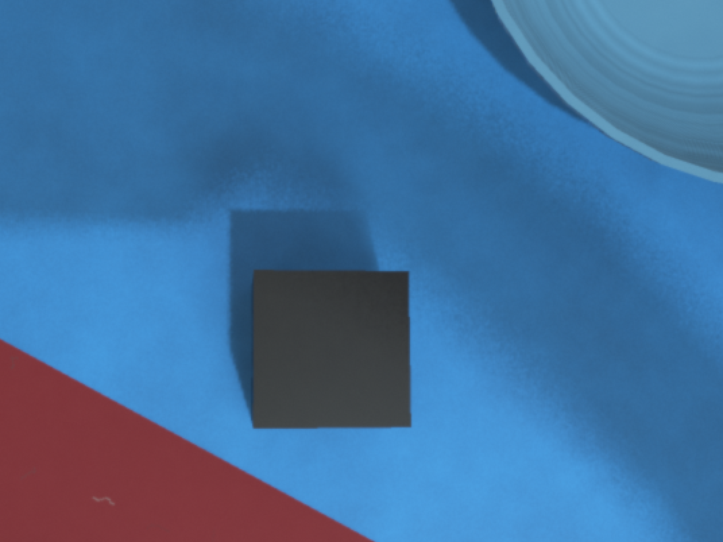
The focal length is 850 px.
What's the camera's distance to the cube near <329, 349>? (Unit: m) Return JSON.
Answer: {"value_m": 0.229}
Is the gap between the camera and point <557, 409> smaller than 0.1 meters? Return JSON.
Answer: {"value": false}
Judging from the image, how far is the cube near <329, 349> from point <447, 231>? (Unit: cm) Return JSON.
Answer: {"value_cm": 7.3}
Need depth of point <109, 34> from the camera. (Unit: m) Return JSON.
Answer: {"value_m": 0.274}
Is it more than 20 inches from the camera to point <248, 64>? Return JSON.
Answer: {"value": false}
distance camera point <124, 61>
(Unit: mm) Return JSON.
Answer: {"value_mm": 274}
